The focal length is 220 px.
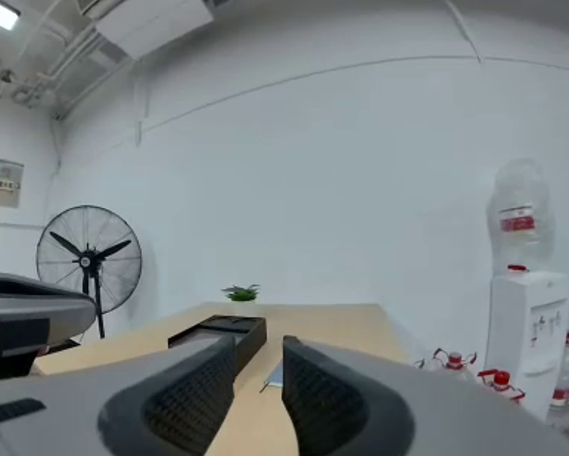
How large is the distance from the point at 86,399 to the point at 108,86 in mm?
3174

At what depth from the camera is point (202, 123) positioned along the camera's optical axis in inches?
56.20

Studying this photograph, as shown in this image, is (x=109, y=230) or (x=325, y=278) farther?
(x=109, y=230)

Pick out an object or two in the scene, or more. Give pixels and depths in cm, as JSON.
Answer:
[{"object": "box", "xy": [226, 329], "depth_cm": 62.2}]

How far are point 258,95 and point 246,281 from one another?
1.181m

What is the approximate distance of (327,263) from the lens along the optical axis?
44.83 inches

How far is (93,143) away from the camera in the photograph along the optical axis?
1802 millimetres

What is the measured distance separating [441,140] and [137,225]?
2.078m

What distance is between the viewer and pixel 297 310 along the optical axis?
3.462 ft

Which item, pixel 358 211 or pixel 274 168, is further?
pixel 274 168

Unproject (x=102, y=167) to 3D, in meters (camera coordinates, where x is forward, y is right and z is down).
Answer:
(1.720, -1.757, -0.601)

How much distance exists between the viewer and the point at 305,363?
0.292ft

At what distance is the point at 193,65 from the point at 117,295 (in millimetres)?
1914

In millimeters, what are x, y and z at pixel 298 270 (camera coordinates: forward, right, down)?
(1174, 76, 227)

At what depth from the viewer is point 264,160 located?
127.6 cm

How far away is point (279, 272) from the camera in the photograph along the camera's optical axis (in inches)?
47.31

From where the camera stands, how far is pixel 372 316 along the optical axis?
0.870 meters

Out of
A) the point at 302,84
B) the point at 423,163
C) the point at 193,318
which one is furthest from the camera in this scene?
the point at 302,84
